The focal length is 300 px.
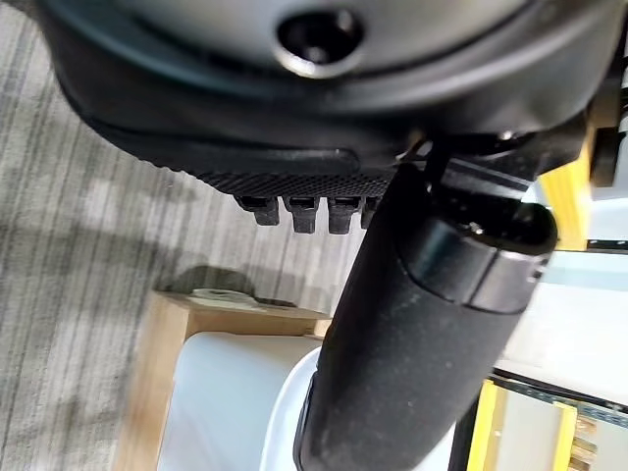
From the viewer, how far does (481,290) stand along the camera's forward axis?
6.5 centimetres

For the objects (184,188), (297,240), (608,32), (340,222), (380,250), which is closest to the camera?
(608,32)

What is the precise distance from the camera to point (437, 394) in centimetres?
8.0

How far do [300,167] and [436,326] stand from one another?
48 millimetres

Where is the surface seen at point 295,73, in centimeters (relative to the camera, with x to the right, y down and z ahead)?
(-0.5, -2.6, 4.5)

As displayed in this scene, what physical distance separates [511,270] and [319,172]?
4.7cm

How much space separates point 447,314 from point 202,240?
2.198 ft

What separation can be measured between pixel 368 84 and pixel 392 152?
0.058ft

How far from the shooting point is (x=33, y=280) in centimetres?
47.1

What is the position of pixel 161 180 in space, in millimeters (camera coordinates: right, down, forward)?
(-334, -136, 589)

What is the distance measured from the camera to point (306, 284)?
2.980 feet

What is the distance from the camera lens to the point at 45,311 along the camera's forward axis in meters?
0.485

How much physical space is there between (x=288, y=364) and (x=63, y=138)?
52.1 centimetres

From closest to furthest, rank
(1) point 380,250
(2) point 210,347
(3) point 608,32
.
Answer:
(3) point 608,32 < (1) point 380,250 < (2) point 210,347

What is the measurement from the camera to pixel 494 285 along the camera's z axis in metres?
0.064

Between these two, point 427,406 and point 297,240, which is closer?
point 427,406

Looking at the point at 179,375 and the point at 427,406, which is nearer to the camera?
the point at 427,406

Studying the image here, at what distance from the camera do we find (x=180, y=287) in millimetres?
636

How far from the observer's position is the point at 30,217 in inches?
18.15

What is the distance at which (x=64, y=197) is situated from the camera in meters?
0.487

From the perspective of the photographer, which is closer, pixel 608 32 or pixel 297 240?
pixel 608 32

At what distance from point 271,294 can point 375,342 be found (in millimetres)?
761

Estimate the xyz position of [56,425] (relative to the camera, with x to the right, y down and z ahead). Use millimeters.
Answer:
(-473, 307, 505)
